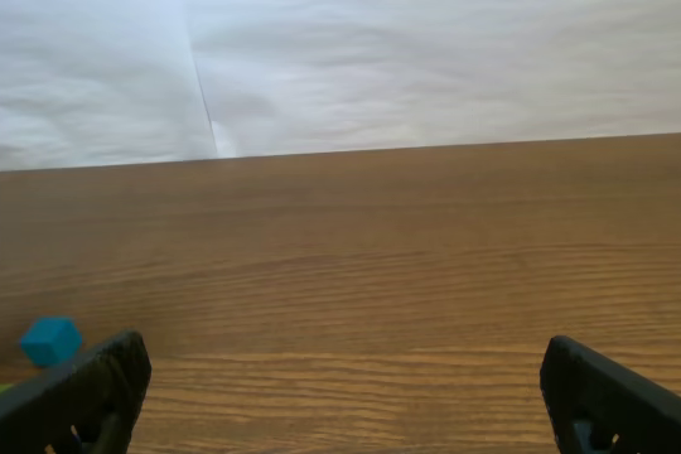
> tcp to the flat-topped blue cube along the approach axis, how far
about 12.9 centimetres
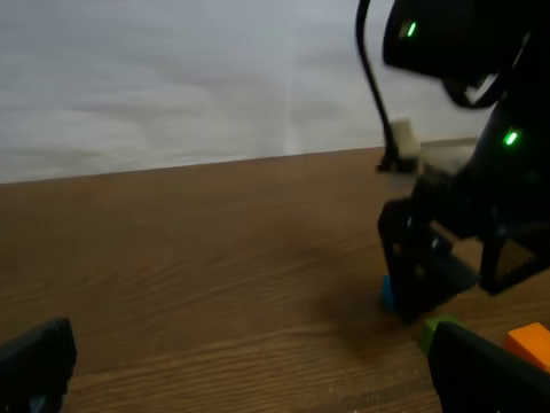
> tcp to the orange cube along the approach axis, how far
about 10.6 centimetres
